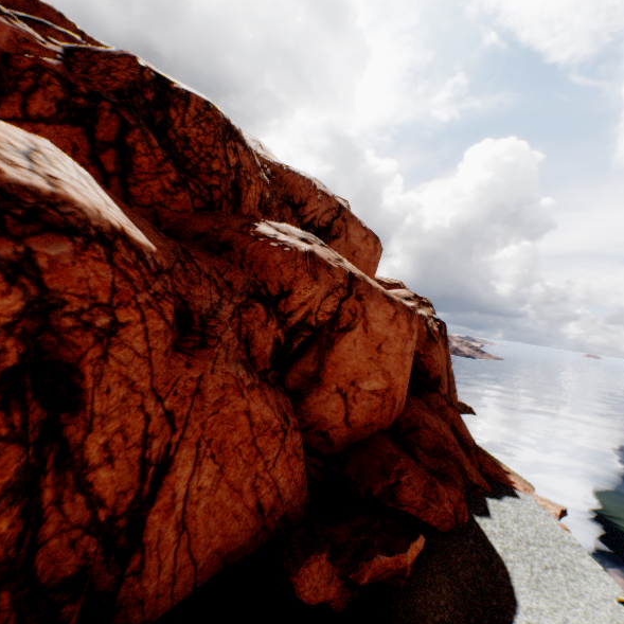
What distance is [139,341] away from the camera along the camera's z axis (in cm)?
872

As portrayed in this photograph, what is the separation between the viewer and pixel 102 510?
808 centimetres

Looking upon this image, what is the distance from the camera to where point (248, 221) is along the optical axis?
18258mm

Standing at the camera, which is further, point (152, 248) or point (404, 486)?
point (404, 486)

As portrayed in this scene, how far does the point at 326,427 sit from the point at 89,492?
1380 cm

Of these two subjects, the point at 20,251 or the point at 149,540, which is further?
the point at 149,540

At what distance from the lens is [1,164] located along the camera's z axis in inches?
257

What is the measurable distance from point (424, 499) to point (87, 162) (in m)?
22.1

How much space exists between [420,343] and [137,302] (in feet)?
85.9

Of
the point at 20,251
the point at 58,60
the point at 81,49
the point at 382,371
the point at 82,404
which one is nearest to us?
the point at 20,251

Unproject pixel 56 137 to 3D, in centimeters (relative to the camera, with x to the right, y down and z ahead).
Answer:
(-990, -679, 1333)

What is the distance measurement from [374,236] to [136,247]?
32.1 meters

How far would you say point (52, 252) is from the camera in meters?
6.75

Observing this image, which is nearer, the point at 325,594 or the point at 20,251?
the point at 20,251

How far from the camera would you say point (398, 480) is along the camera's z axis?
17.7 meters

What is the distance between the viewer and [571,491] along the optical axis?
28.6 metres

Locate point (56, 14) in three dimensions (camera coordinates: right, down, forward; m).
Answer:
(-18.79, -21.95, 25.28)

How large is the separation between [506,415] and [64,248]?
59.2 meters

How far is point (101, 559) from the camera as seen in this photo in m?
8.70

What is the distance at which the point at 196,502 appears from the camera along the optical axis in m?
11.0

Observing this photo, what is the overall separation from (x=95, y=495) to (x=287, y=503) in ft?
27.0

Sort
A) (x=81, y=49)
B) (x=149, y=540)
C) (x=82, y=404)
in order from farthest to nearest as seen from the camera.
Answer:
(x=81, y=49), (x=149, y=540), (x=82, y=404)

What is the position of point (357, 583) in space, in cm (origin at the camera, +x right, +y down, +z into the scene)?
(149, 883, 1104)
